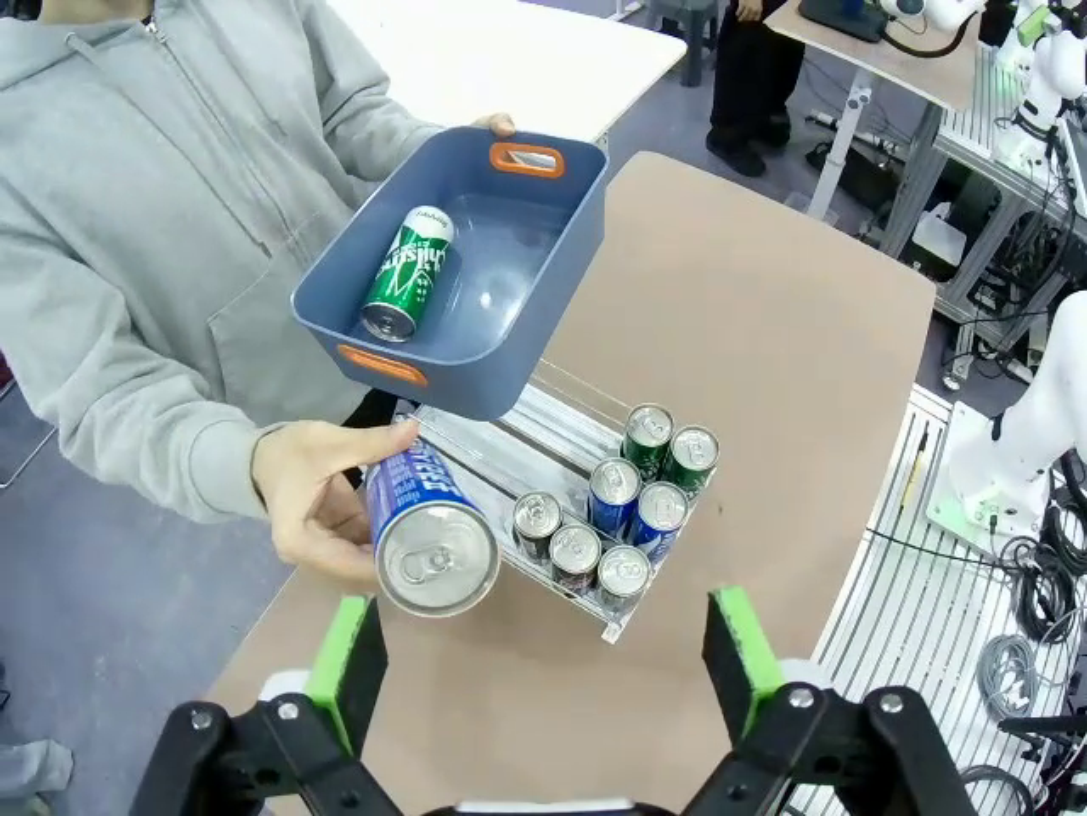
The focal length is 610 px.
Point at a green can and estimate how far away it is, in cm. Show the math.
Location: (410, 274)
Endpoints: (383, 261), (434, 285)
Size in the image = √((434 - 383)² + (285 - 261)²) = 56 px
Actual size ≈ 5.5 cm
Distance = focal length · actual size / size in the image = 610 · 5.5 / 56 = 59.9 cm
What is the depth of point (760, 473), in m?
0.759
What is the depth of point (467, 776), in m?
0.601
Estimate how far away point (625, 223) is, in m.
0.969
